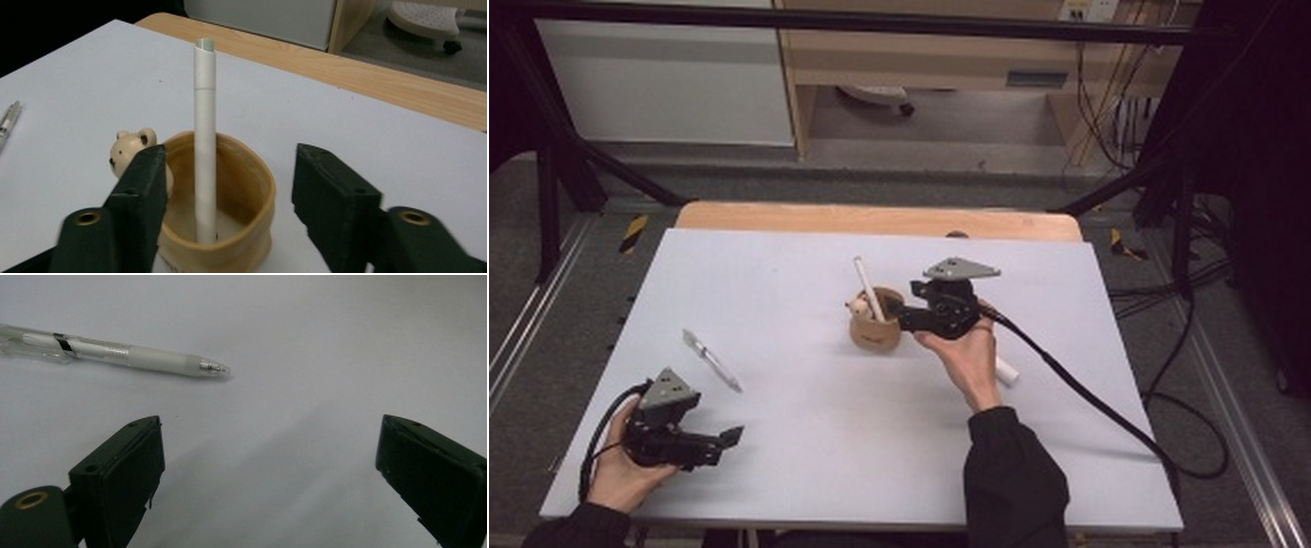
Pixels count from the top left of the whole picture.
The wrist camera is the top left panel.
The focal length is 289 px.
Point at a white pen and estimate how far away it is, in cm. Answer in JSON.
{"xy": [204, 141], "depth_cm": 16.2}
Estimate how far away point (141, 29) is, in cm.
47.3
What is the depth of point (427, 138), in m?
0.250
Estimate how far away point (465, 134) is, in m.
0.249
